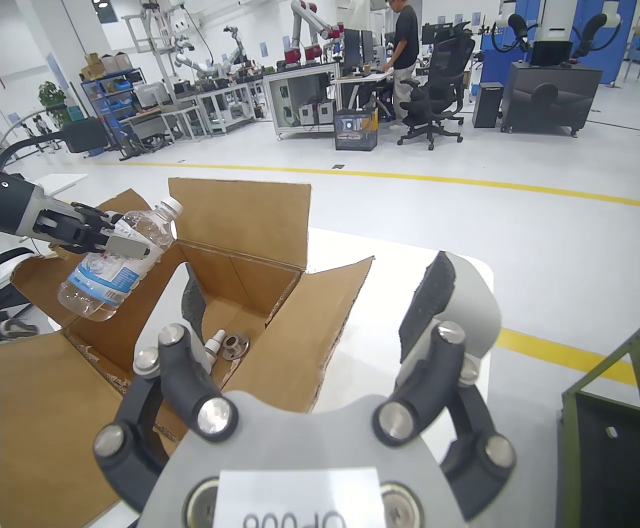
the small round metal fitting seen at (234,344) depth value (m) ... 0.43
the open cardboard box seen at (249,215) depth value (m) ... 0.37
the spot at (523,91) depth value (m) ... 2.24
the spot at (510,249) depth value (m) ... 1.29
